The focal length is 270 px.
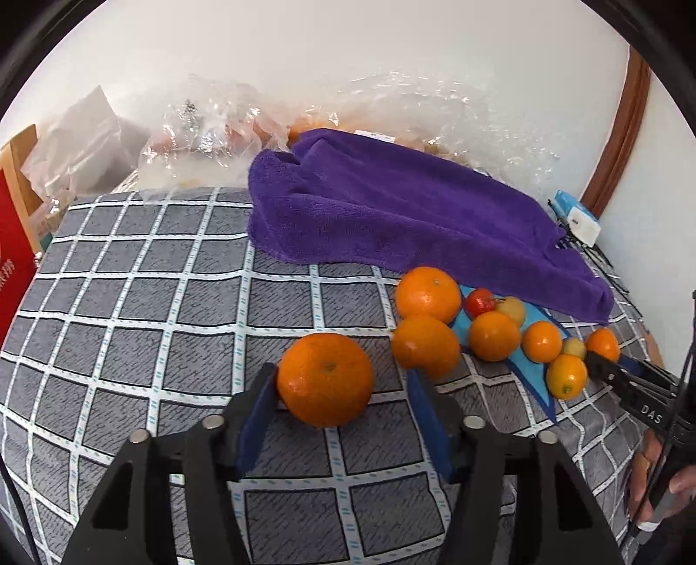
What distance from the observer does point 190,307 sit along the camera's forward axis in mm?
133

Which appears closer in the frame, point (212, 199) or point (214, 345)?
point (214, 345)

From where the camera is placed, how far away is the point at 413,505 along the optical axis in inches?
3.42

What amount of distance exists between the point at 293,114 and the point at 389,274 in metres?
0.273

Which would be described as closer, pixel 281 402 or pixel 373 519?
pixel 373 519

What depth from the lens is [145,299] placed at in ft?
0.421

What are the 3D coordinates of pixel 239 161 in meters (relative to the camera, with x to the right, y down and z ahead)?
(-0.105, -0.142, 0.229)

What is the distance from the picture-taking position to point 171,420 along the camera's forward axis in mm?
92

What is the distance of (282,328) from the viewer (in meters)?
0.137

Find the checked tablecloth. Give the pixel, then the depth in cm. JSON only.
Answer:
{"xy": [131, 313], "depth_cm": 12.0}

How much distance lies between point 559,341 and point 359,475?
0.156 metres

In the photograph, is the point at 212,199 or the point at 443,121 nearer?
the point at 212,199

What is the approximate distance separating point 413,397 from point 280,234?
4.60 inches

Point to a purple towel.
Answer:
[392,209]

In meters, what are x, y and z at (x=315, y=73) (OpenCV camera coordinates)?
(-0.046, -0.370, 0.315)

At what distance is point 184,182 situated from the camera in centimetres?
20.0

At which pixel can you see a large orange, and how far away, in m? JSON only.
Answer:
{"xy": [325, 378], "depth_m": 0.094}

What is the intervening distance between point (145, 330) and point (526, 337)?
9.34 inches

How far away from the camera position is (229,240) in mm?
172

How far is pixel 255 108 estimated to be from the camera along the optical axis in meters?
0.254
